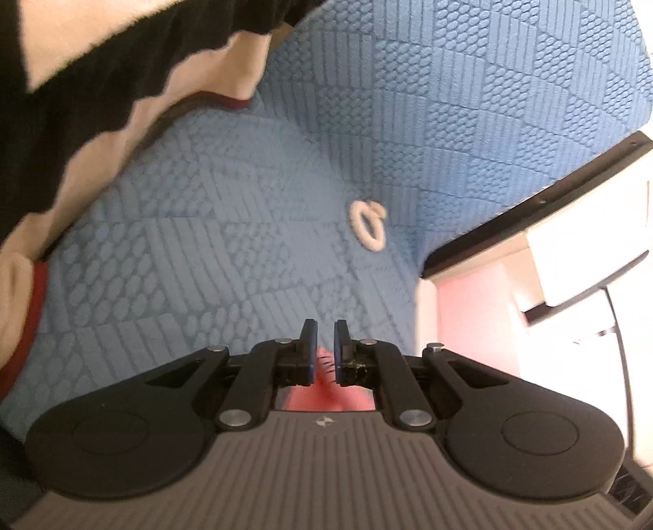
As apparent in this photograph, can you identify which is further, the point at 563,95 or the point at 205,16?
the point at 563,95

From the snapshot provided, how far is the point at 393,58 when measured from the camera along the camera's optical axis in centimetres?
27.8

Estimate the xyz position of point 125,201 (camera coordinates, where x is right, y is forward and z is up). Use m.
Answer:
(-0.134, 0.166, 0.042)

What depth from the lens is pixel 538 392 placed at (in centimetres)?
6.2

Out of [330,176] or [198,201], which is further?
[330,176]

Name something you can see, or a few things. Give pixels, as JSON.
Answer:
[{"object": "cream fabric ring", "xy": [369, 228]}]

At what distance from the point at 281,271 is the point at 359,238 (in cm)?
14.0

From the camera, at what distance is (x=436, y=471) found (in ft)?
0.149

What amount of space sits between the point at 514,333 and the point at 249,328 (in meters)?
0.396

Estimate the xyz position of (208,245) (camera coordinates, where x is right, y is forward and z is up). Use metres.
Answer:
(-0.088, 0.209, 0.015)

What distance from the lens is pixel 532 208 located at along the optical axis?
15.85 inches

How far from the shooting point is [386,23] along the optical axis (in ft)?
0.809

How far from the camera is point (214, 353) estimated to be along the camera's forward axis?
0.301 feet

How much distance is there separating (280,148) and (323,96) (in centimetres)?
8.1

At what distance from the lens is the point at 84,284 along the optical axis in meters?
0.132

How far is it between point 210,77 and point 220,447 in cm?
27.8

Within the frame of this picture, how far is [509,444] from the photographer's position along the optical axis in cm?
4.8

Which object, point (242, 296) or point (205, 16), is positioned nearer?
point (205, 16)
